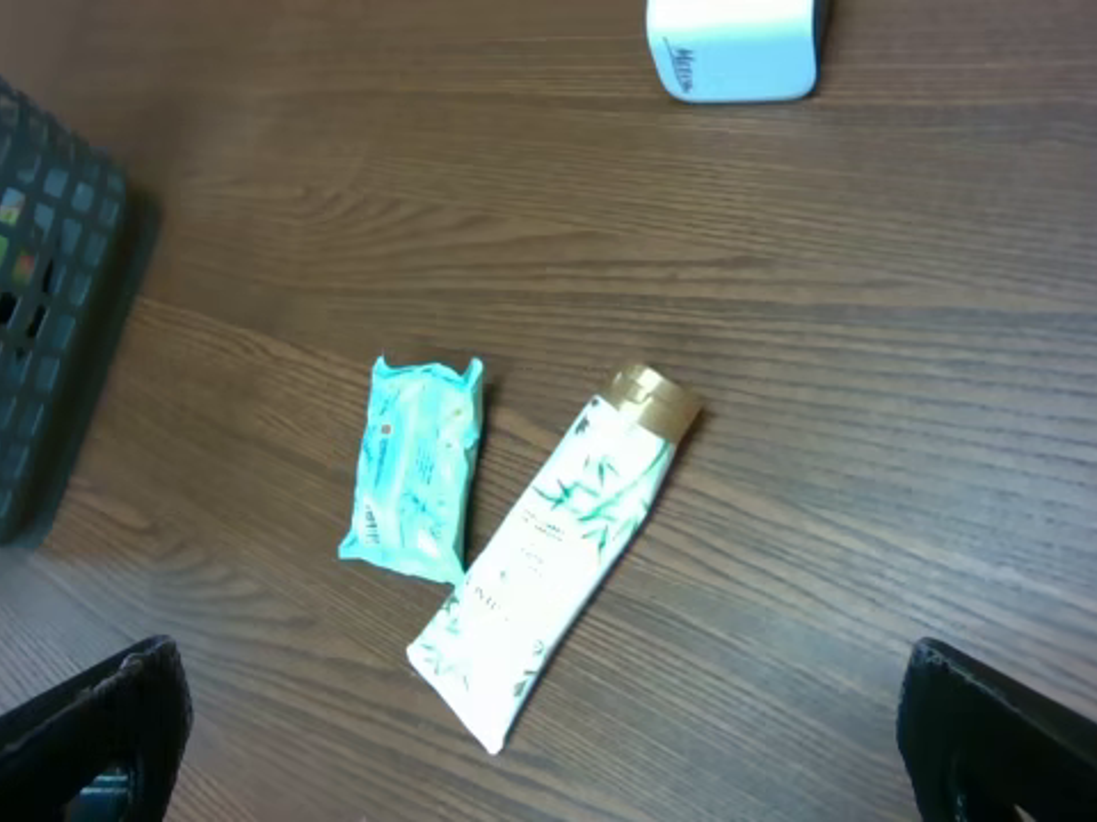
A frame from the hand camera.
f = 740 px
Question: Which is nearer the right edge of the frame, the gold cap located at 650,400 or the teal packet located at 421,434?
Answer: The gold cap.

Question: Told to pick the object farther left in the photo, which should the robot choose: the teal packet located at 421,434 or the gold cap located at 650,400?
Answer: The teal packet.

